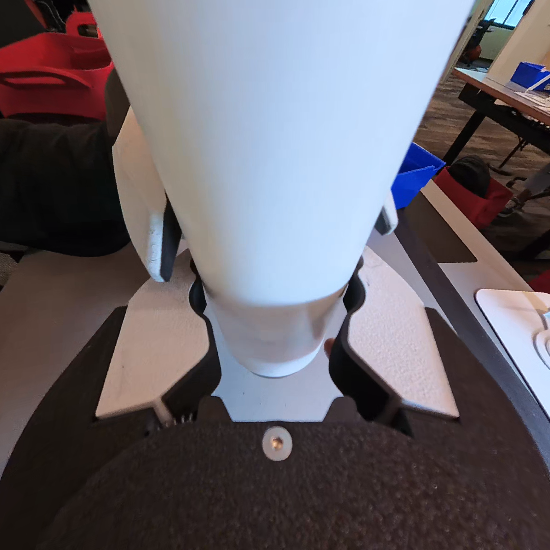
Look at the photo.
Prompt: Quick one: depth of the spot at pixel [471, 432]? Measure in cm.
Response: ~5.5 centimeters.

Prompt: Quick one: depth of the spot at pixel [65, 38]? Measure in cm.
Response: ~78.5 centimeters.

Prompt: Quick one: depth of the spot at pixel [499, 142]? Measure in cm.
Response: ~303.9 centimeters.

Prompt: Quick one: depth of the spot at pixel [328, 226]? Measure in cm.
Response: ~6.8 centimeters.

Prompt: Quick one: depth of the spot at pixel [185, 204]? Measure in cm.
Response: ~6.9 centimeters.

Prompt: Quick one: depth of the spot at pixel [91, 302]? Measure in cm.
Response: ~29.9 centimeters.

